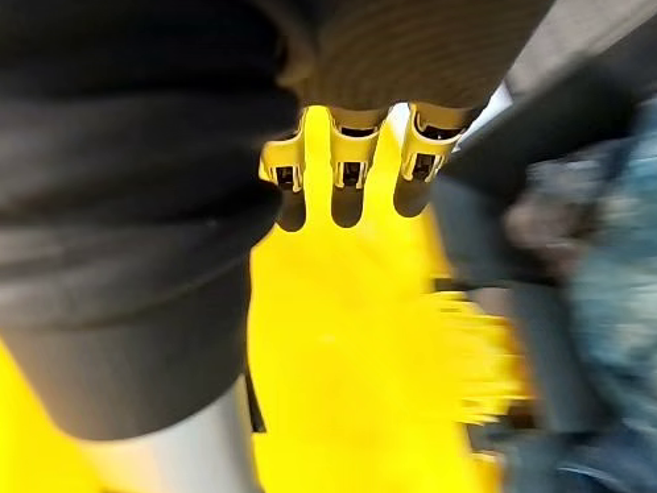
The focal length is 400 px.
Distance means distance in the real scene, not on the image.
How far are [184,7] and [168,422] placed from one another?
56 millimetres

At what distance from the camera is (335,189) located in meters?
0.164

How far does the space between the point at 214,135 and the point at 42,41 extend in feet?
0.062

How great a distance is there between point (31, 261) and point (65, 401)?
0.073 ft

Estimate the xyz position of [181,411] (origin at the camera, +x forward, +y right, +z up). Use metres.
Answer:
(0.061, -0.023, -0.025)

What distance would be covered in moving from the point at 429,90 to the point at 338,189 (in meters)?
0.080

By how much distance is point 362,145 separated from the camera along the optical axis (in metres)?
0.132

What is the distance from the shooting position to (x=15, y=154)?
41 mm

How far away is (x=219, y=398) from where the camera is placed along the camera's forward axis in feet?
0.216

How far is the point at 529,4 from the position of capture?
6.5 cm

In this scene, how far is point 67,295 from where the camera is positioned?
0.157 feet

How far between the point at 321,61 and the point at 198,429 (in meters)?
0.067

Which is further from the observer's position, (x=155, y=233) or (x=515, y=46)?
(x=515, y=46)

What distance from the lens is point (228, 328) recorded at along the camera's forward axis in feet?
0.210

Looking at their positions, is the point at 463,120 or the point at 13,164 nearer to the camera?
the point at 13,164

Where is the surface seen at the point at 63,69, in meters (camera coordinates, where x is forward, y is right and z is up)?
(0.038, -0.026, 0.017)

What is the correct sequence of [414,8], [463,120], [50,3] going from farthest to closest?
[463,120] > [414,8] > [50,3]

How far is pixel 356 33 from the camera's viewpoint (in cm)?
6.8

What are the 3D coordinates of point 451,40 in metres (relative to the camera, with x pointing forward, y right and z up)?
(0.072, 0.022, 0.037)

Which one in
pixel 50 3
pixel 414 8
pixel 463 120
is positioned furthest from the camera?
pixel 463 120

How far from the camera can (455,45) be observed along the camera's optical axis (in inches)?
2.88

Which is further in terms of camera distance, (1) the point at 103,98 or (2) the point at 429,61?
(2) the point at 429,61

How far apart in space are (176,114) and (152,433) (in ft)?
0.153
